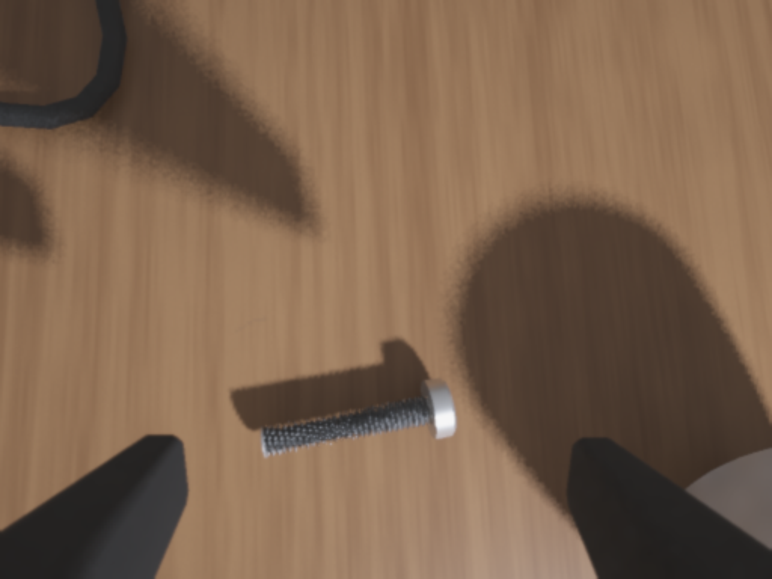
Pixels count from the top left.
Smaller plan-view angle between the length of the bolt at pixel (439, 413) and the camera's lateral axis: 10 deg
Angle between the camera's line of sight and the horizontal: 78 deg
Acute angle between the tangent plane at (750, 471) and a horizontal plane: 79 deg
